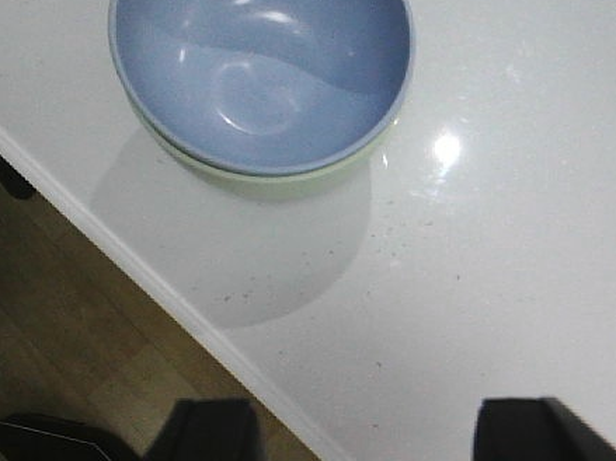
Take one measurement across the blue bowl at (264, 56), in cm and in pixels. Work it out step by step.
Real size: about 13.1 cm
Opposite edges: (114, 61), (410, 61)
Size in the image = 410 - 114 = 296 px
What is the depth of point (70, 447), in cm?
96.2
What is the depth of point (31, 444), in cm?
93.7
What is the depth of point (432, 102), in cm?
39.2
